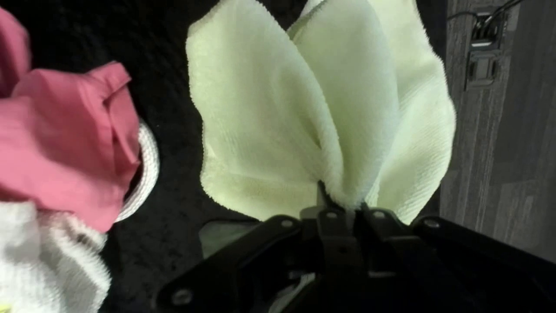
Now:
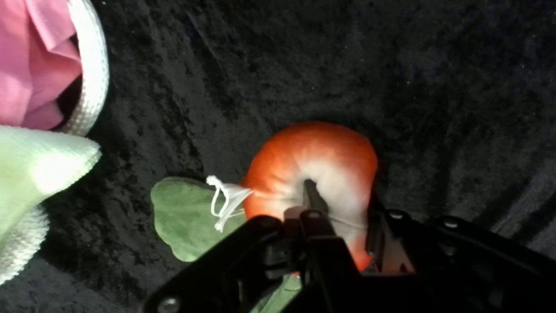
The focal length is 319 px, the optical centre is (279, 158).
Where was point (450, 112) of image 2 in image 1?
hidden
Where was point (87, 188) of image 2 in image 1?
[128, 248]
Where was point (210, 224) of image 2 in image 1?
hidden
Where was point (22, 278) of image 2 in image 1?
out of view
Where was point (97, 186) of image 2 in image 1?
[137, 245]
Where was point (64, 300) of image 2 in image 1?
out of view
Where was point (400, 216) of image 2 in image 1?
on the gripper
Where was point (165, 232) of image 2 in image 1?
hidden
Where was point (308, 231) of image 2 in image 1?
on the gripper
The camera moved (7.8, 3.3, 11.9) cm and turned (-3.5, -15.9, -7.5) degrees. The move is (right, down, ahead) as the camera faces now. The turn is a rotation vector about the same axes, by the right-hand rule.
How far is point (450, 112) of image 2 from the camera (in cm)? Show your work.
Match in image 1: hidden, so can't triangulate
Depth by eye ≈ 17.5 cm
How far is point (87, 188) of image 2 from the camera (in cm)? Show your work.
Match in image 1: (128, 248)
Lens distortion: small
Without the rotation = (128, 248) rotated by (3.5, 15.9, 7.5) degrees = (219, 208)
Shift in x = 219 - 87 = 132 px
Pixels from centre = 219 - 279 = -60 px
Depth = (focal length · move right - pixels from centre · move ahead) / shift = (319 · 7.8 - (-60) · 11.9) / 132 = (2488.2 - (-714)) / 132 = 3202.2 / 132 = 24.3 cm
